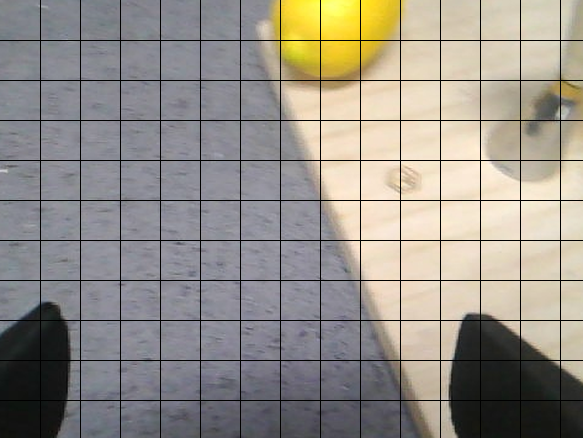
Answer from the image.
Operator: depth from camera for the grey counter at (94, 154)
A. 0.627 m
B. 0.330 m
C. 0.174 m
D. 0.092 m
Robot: B. 0.330 m
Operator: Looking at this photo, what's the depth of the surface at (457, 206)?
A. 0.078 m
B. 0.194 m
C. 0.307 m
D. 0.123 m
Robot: C. 0.307 m
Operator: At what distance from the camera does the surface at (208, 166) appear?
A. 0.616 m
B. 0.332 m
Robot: B. 0.332 m
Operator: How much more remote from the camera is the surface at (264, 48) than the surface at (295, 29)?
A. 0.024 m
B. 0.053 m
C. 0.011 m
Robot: B. 0.053 m
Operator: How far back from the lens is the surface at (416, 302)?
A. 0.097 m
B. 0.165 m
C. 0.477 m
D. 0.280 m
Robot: D. 0.280 m
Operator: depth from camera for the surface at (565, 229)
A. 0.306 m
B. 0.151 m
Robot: A. 0.306 m
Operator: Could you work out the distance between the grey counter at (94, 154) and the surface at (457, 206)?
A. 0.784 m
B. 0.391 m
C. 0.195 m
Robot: C. 0.195 m
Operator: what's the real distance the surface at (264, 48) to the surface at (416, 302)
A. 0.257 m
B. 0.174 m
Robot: B. 0.174 m
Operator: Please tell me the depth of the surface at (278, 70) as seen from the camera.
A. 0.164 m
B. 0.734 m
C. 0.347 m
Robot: C. 0.347 m
